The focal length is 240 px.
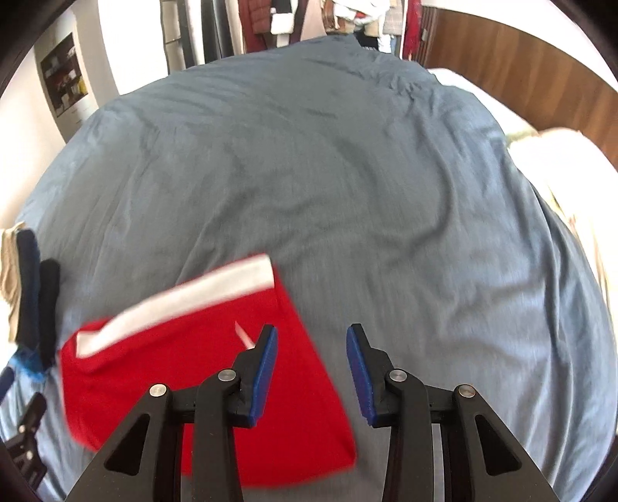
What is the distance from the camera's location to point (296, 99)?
1.395 feet

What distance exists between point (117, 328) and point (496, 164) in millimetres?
587

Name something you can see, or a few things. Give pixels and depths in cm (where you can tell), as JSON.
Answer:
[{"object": "red pants", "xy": [185, 370], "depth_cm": 16.6}, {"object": "wooden panel", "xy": [521, 65]}]

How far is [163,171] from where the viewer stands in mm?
303

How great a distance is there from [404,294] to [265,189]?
0.201 m

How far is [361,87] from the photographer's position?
1.567 ft

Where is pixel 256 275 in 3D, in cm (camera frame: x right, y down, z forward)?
(-5.0, 0.9, 20.8)

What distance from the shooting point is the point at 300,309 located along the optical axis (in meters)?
0.205

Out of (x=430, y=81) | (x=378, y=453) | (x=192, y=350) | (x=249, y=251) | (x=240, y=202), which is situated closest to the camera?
(x=378, y=453)

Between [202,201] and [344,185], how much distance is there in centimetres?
17.9

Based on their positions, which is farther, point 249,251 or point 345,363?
point 249,251

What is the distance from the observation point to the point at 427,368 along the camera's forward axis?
177 millimetres

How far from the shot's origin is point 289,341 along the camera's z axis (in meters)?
0.188

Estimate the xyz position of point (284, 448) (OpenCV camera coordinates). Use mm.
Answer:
(-23, 141, 143)

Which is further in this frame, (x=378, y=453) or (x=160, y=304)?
(x=160, y=304)

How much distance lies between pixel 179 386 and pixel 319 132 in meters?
0.395

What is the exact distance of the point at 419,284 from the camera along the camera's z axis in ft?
0.724

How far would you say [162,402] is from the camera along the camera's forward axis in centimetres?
5.6
